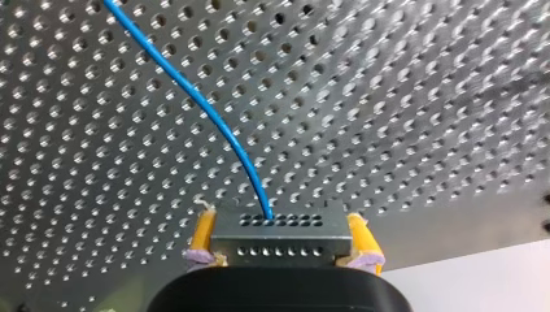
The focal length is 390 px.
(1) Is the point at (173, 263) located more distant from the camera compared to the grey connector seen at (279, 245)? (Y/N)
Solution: Y
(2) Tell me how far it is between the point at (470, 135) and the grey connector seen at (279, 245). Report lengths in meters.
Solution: 0.252
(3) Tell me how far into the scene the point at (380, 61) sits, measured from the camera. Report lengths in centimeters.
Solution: 28.2
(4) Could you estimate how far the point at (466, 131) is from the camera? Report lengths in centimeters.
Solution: 30.4
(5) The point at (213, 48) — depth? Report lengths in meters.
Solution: 0.279
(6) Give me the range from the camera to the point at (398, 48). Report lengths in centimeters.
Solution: 28.0
